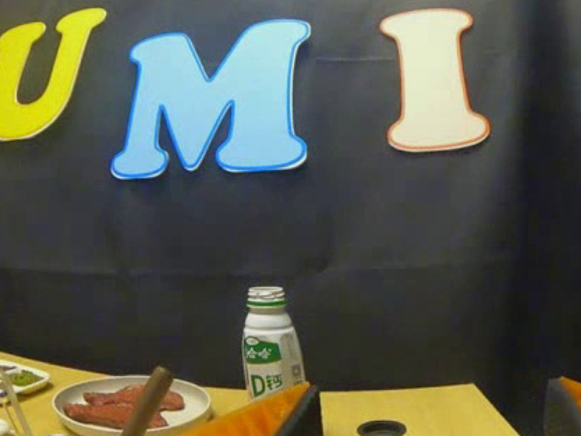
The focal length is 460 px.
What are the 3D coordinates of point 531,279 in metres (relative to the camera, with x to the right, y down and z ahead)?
(0.380, 0.117, 0.651)

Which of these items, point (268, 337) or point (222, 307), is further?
point (222, 307)

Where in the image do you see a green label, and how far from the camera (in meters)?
(270, 350), 0.419 meters

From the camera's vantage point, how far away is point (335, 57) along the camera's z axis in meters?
0.737

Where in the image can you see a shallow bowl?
(131,408)

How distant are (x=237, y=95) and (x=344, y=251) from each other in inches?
13.69

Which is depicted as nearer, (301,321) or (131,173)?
(301,321)

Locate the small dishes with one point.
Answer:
(16,374)

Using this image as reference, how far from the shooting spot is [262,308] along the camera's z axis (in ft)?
1.399

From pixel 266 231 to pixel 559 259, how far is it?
18.89 inches

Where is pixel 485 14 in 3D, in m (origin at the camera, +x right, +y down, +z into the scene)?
(0.332, -0.438, 0.709)

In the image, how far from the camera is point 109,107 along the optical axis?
780 millimetres

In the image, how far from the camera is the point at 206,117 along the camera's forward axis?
0.754 m

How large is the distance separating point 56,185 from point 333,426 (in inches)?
25.80

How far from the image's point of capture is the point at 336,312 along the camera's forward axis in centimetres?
68.9

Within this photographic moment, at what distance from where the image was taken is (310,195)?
2.349 feet

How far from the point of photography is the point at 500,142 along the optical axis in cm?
67.6

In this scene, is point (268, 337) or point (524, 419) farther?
point (524, 419)

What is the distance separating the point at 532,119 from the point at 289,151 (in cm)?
41.4

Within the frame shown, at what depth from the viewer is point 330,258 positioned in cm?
70.1
